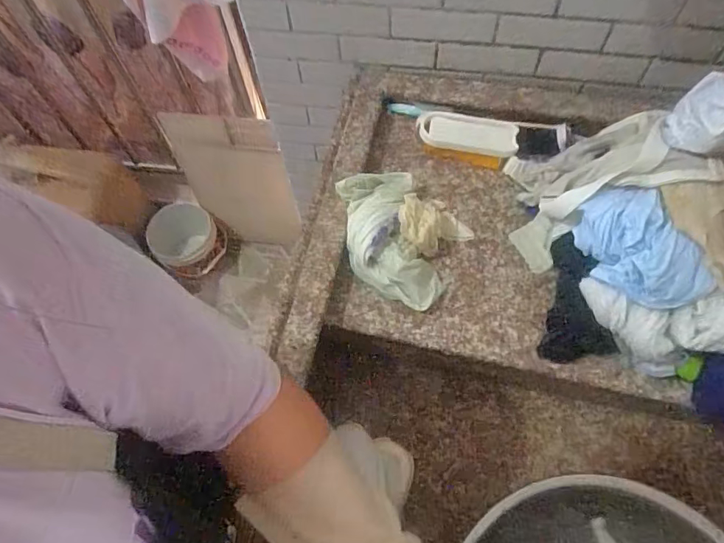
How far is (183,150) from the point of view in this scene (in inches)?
53.87

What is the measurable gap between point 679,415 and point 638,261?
0.317 meters

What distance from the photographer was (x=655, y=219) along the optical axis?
20.30 inches

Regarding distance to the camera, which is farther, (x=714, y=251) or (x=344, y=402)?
(x=344, y=402)

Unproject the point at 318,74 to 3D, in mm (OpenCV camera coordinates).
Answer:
(-74, -330, 807)

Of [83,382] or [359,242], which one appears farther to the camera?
[359,242]

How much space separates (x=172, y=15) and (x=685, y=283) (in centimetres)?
96.3

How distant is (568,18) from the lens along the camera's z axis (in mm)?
663

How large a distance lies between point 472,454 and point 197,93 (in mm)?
1083

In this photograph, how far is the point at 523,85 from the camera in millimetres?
754

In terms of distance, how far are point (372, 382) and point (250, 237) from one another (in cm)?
100.6

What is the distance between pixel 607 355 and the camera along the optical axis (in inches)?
24.21

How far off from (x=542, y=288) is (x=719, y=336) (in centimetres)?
19.8

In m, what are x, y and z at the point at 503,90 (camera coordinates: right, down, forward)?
(0.222, -0.283, 0.752)

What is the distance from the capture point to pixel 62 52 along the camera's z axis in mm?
1176

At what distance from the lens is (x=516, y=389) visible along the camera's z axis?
2.329 feet

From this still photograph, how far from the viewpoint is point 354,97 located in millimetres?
751

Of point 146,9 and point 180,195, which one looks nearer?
point 146,9

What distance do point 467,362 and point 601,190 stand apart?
0.305 meters

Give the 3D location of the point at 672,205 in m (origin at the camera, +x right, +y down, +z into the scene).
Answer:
(0.333, -0.071, 0.515)

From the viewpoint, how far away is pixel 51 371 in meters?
0.216

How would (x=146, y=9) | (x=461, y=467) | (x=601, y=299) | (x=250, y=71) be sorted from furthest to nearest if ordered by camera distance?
1. (x=250, y=71)
2. (x=146, y=9)
3. (x=461, y=467)
4. (x=601, y=299)

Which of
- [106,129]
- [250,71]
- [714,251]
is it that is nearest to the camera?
[714,251]
